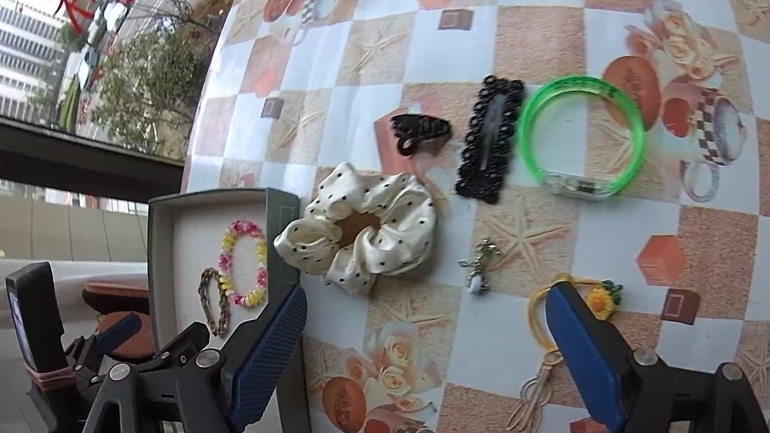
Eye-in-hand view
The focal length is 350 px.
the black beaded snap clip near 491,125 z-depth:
20.8 cm
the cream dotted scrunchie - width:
7.5 cm
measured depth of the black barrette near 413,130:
21.5 cm
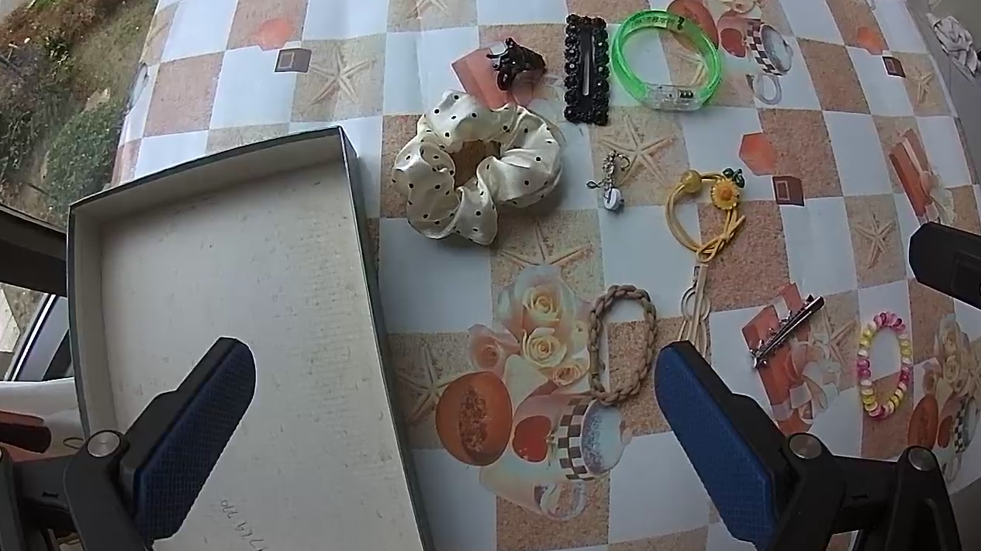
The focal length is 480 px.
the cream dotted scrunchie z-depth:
25.1 cm
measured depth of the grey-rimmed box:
22.1 cm
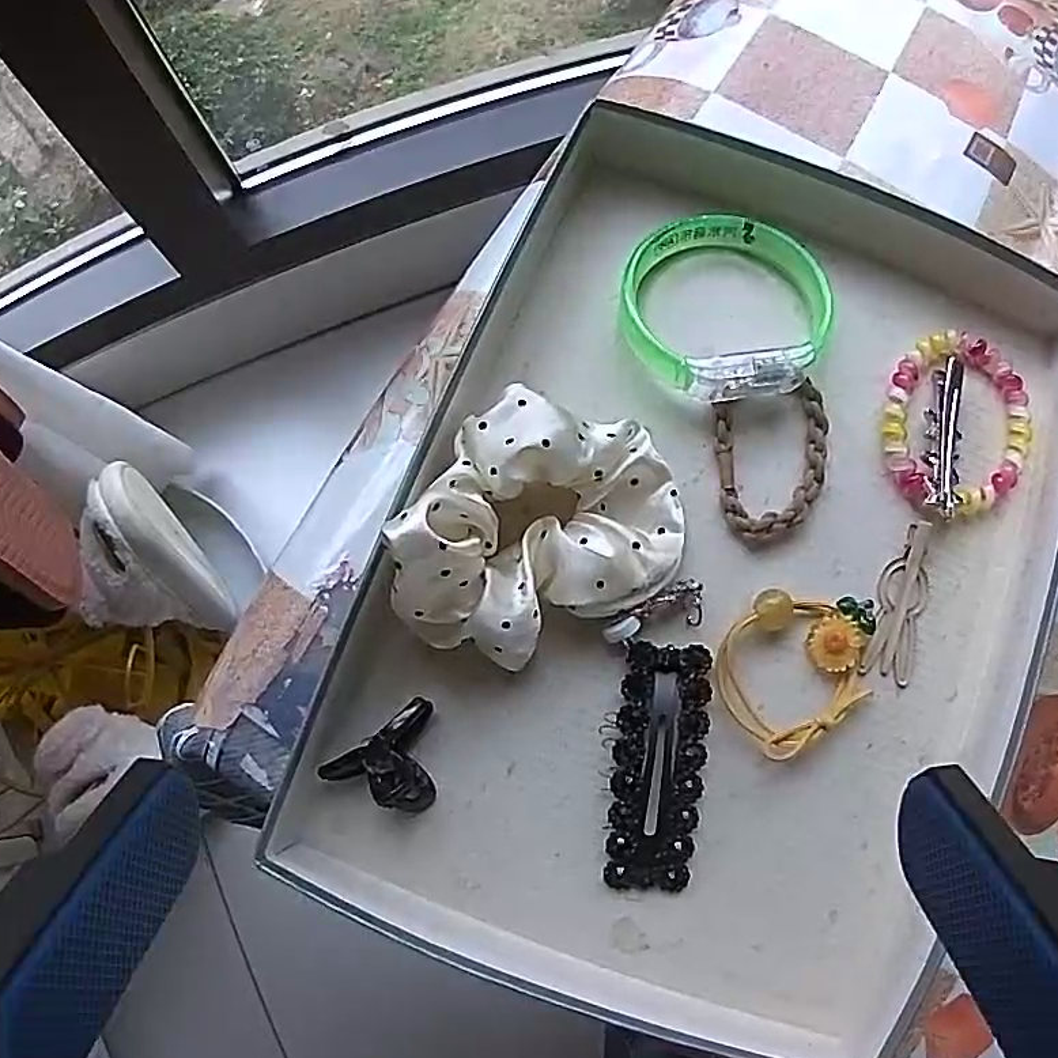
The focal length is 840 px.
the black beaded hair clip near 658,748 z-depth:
25.8 cm
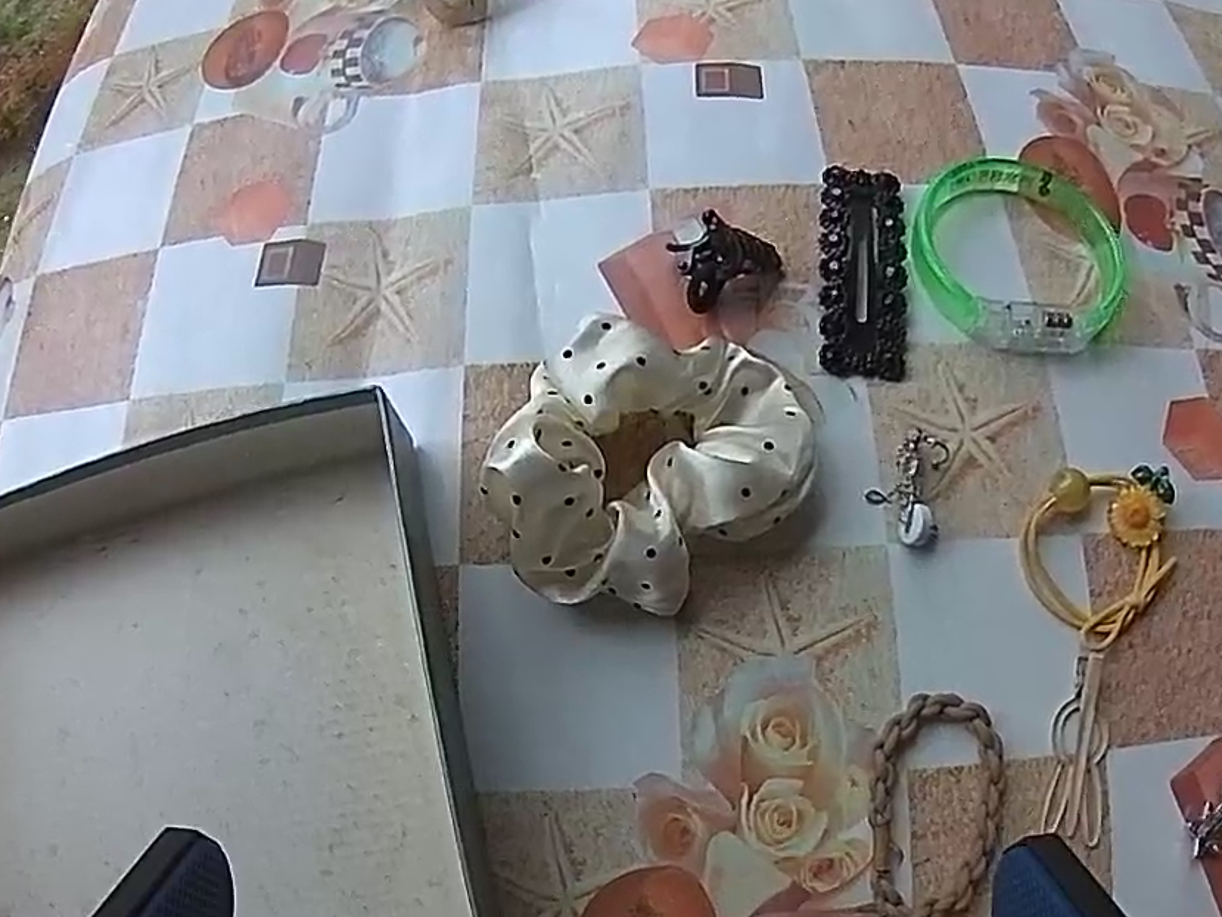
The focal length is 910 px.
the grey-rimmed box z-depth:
26.7 cm
